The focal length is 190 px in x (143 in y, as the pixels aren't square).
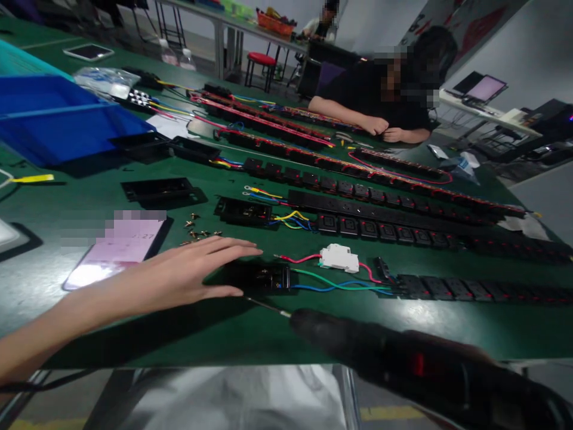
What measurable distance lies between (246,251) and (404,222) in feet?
1.462

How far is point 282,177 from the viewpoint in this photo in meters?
0.504

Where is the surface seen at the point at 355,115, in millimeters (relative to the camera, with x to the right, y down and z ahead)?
(304, -575, 825)

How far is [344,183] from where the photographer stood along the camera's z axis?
537 millimetres

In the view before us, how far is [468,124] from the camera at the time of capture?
522.1cm

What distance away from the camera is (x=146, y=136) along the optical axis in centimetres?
47.7

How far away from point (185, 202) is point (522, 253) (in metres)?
0.969

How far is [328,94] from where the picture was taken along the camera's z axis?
3.474ft

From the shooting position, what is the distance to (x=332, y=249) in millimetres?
382

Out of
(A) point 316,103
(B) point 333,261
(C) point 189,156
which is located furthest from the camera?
(A) point 316,103

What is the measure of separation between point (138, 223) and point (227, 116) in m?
0.562

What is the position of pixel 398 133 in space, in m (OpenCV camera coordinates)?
(0.527, -0.503, 0.873)

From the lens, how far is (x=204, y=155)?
0.486 m

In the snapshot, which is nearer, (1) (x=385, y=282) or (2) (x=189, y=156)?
(1) (x=385, y=282)

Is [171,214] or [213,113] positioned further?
[213,113]

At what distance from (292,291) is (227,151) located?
53.7 centimetres

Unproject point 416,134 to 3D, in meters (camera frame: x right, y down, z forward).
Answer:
(0.666, -0.544, 0.954)

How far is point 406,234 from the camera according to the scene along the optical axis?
456 mm

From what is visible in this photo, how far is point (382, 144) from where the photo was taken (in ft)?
2.919

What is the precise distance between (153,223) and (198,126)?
46.0 centimetres

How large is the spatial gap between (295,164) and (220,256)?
502 millimetres

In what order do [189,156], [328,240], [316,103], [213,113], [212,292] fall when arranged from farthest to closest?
[316,103] → [213,113] → [189,156] → [328,240] → [212,292]
